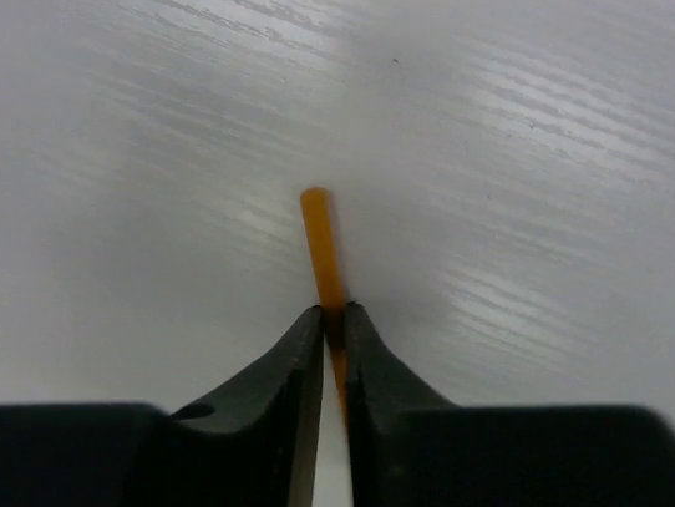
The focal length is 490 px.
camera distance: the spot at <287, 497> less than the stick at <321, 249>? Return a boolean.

true

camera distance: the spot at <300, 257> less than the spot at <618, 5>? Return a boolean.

false

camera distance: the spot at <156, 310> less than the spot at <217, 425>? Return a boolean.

false

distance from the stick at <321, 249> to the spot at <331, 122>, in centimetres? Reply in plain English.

The distance is about 3.4 cm.

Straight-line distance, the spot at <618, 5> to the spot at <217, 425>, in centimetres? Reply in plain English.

Around 12.3 cm.

